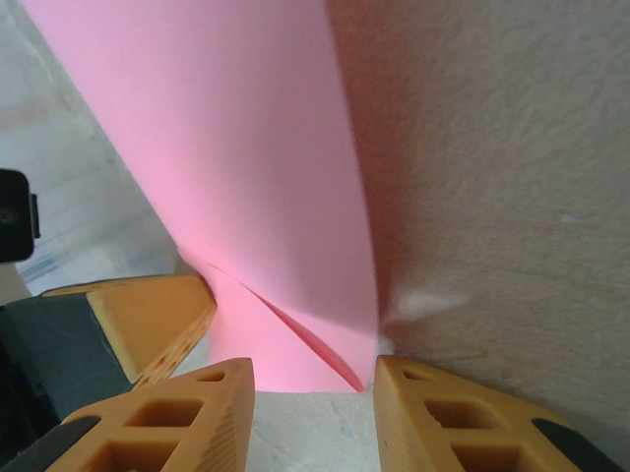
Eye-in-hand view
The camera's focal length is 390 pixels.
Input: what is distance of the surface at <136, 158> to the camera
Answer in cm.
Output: The depth is 13.4 centimetres.
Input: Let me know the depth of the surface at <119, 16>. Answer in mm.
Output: I'd say 95 millimetres.
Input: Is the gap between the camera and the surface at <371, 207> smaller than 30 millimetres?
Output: No
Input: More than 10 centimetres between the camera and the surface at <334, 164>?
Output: No
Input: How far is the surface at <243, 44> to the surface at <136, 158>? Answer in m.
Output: Close to 0.080 metres.
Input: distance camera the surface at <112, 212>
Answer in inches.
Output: 8.1 inches or so.
